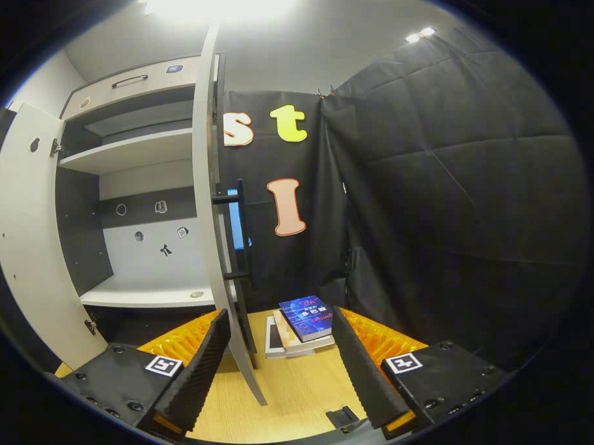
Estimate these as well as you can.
<question>Checking: how far is pixel (x=343, y=284) from my camera right now? Tell me briefly.</question>
<answer>That's 1111 millimetres.</answer>
<question>Could you check if pixel (x=410, y=213) is closer to the camera than 460 millimetres? (Y/N)</question>
<answer>N</answer>
<question>the depth at pixel (x=415, y=296)? Tell me briefly.</question>
<answer>Roughly 746 millimetres from the viewpoint.</answer>
<question>Let me check the distance from pixel (x=317, y=226) to pixel (x=343, y=284). Tell me briefly.</question>
<answer>I get 402 millimetres.</answer>
